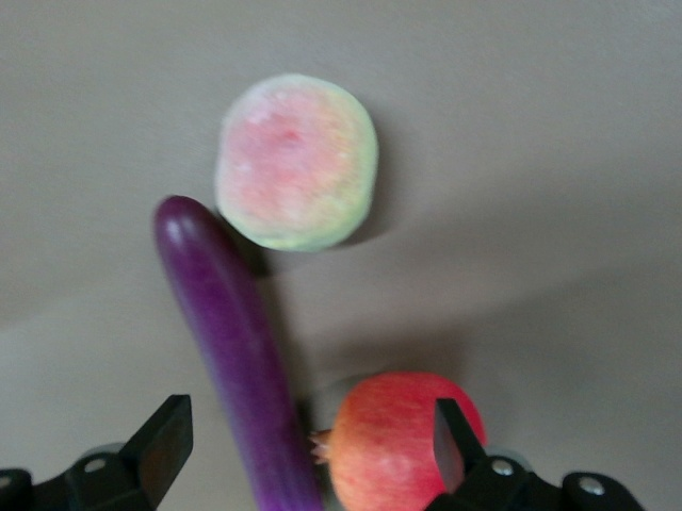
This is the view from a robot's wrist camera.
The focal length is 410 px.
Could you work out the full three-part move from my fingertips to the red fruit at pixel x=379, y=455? Right by 2.6 cm; down by 2.6 cm; forward by 0.9 cm.
